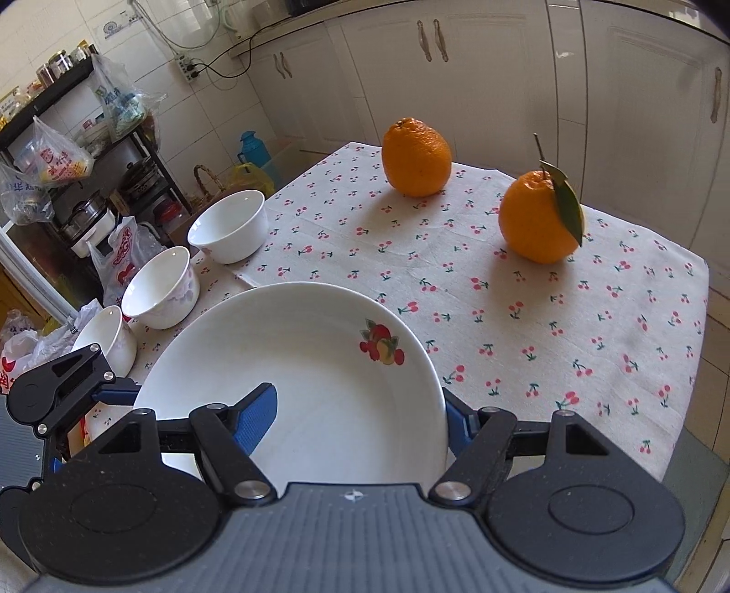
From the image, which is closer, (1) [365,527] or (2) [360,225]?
(1) [365,527]

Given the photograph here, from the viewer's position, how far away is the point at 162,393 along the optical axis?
0.162 metres

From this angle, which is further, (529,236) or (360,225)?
(360,225)

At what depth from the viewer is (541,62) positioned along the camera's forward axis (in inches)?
23.07

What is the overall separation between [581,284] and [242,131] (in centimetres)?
193.8

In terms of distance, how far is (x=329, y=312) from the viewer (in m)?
0.169

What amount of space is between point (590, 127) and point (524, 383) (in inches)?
32.67

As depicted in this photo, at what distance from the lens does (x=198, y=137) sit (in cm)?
152.8

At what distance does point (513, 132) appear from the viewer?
826 millimetres

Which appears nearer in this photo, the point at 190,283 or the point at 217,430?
the point at 217,430

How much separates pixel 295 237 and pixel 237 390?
267mm

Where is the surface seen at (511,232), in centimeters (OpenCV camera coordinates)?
(13.8, -7.0, 26.9)

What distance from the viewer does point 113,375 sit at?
18.4 cm

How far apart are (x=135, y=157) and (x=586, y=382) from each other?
190.7cm

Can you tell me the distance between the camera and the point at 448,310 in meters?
0.278

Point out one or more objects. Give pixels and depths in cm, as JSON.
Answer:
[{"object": "tablecloth", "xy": [524, 310], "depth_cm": 25.5}]

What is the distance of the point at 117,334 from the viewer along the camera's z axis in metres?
0.316

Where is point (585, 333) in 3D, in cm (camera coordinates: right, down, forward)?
(18.4, 1.6, 22.5)
